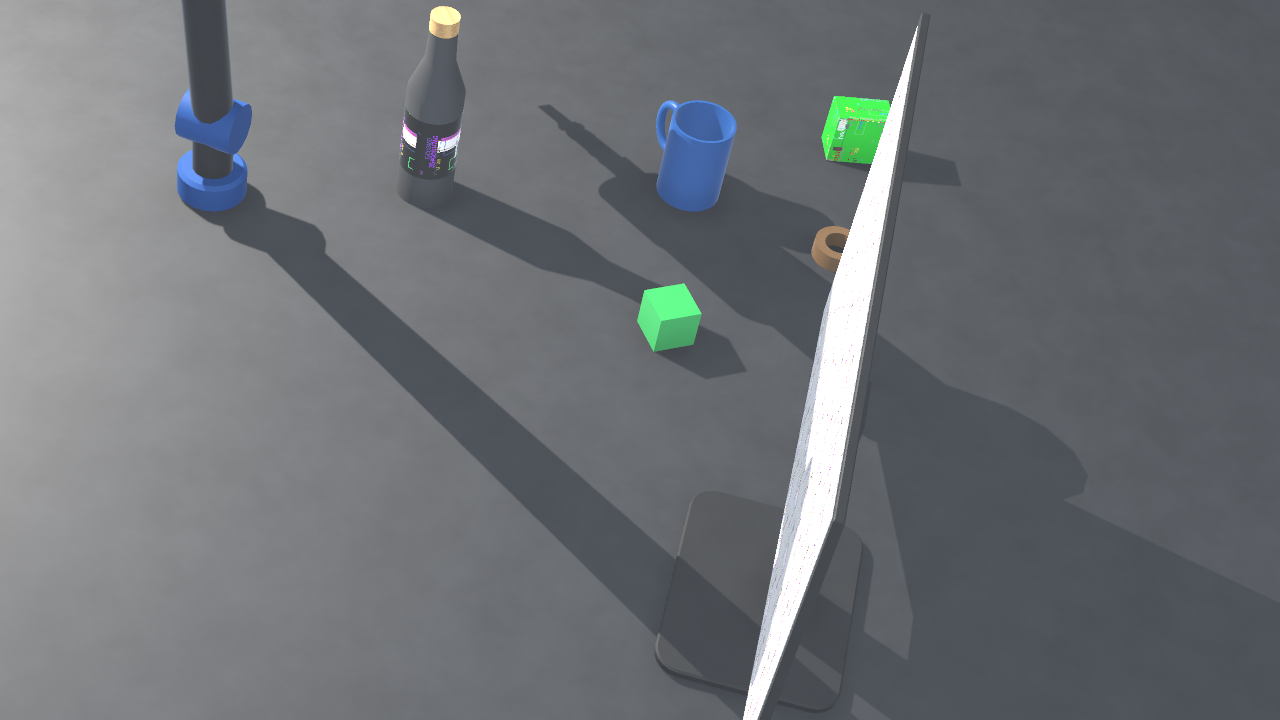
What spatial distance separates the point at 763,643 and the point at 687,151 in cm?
69.8

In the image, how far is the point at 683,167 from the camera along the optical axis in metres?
2.193

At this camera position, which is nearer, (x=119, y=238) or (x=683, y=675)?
(x=683, y=675)

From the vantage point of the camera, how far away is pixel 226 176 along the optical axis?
2.095 metres

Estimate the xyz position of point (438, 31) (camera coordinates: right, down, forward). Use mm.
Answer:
(-200, -326, 2018)

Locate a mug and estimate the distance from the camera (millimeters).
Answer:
(694, 153), 2175 millimeters

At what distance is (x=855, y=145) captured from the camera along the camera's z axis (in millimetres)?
2320

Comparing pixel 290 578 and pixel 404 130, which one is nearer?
pixel 290 578

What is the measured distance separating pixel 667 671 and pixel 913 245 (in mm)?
672

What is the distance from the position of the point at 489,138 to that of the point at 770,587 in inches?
29.16

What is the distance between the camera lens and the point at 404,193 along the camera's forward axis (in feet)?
7.088

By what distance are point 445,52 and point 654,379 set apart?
1.274 feet

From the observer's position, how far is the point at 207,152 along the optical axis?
2064 millimetres

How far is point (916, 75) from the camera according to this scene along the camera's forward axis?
66.59 inches

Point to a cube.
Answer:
(669, 317)

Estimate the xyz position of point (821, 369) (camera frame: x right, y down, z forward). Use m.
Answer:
(0.162, 0.008, 1.817)

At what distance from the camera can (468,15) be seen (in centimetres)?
240.9

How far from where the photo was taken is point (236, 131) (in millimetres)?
2047

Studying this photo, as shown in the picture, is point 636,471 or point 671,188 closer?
point 636,471
